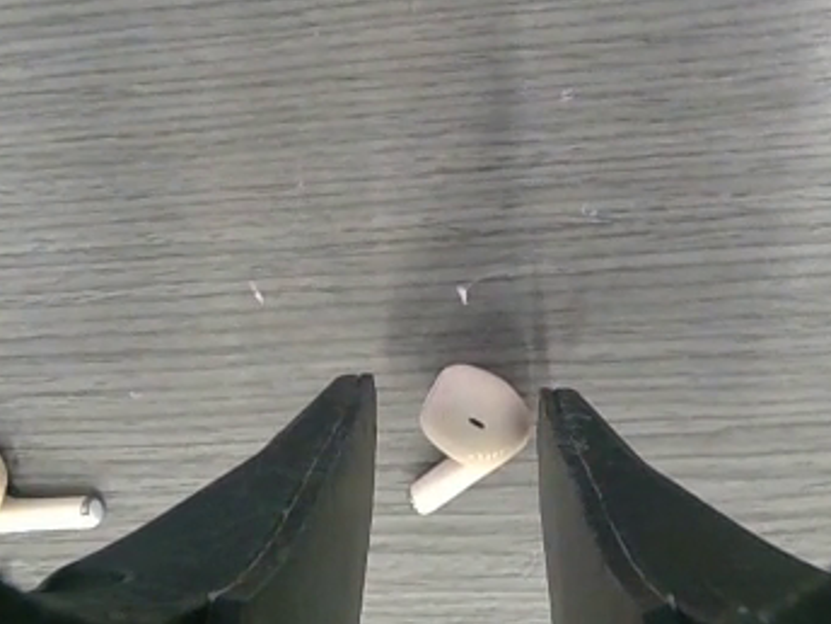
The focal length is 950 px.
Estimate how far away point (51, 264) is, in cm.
15.9
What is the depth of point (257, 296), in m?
0.158
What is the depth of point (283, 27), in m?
0.138
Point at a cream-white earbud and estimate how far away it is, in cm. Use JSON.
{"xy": [479, 422], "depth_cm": 15.3}
